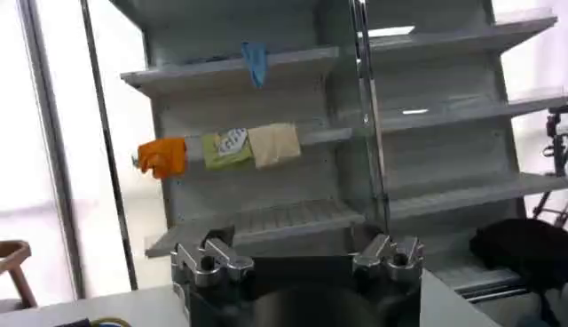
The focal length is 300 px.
**Question:** What is the Euclidean distance between the spot at (305, 227) and the spot at (523, 234) (feet)? Digits only.
**Answer:** 3.1

**Question:** What's the distance from my viewpoint to the spot at (246, 208) (feet)? Digits only.
**Answer:** 5.1

**Question:** depth of the spot at (417, 74)
Use feet. Digits only.
**Answer:** 5.2

**Question:** Give me the direct distance from the spot at (17, 59) to the spot at (417, 74). Use feet. Digits only.
**Answer:** 7.4

